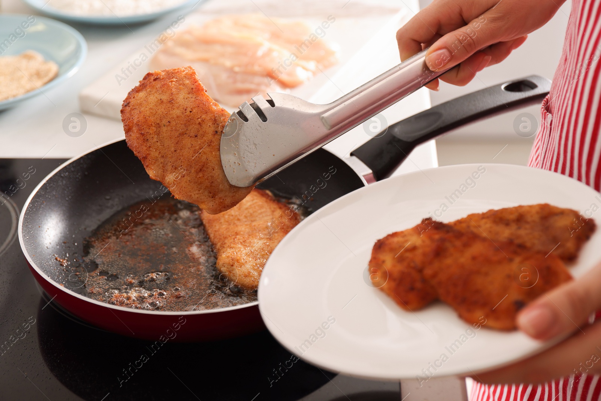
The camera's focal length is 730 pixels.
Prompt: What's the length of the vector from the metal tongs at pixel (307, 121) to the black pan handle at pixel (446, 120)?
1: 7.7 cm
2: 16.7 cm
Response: 2

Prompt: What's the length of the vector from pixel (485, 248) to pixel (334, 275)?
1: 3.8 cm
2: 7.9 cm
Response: 2

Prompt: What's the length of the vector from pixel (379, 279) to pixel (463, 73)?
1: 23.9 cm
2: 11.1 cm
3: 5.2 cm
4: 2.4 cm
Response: 1

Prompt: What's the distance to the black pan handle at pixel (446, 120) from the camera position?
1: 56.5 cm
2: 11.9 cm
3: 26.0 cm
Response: 1

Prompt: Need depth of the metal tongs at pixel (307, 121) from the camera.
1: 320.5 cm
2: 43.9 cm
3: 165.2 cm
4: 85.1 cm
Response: 2

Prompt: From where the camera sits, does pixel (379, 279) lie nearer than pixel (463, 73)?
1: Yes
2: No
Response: 1

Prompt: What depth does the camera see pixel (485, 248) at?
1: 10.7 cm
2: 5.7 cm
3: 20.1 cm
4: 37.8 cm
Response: 4

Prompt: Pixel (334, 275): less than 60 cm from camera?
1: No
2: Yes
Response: 2

